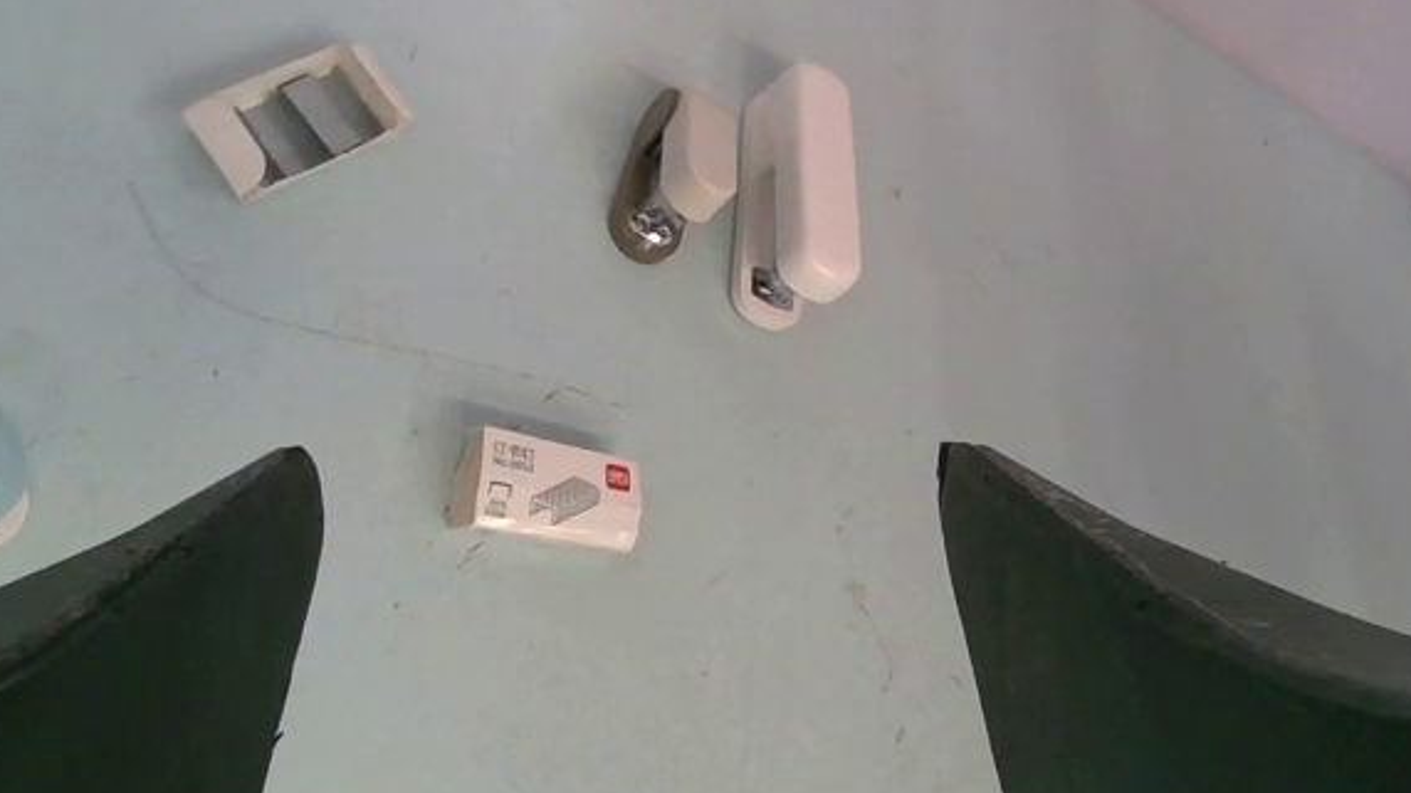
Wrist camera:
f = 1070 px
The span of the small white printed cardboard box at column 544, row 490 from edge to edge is 28mm.
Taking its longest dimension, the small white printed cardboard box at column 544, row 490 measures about 57mm.
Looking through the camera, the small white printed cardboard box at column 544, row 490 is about 312mm away.
